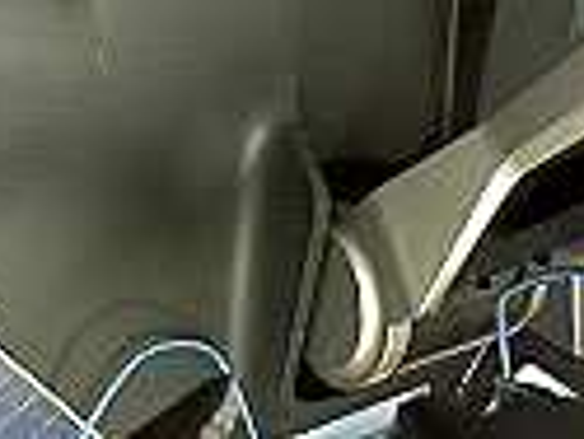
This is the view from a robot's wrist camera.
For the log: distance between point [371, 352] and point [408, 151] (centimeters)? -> about 20.2 cm
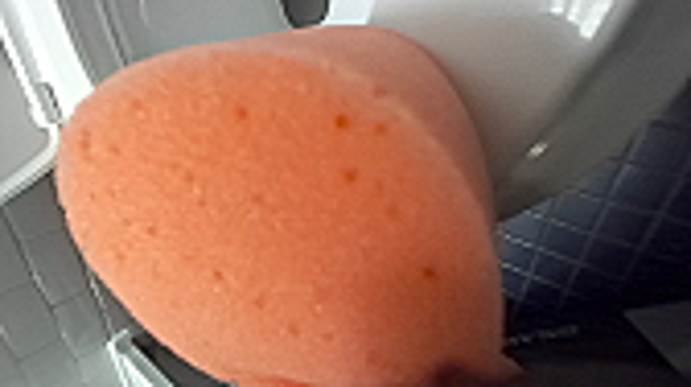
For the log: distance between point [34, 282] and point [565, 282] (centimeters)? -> about 91.3 cm
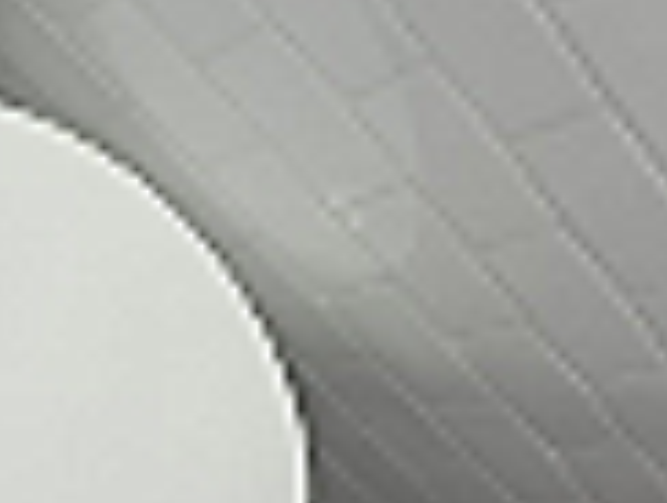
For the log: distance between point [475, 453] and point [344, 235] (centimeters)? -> about 27.1 cm
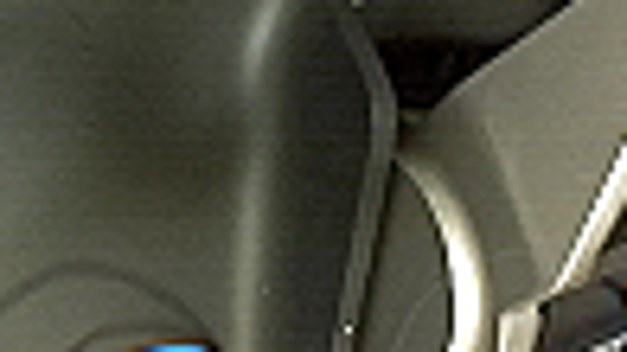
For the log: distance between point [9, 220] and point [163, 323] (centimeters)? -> about 7.1 cm
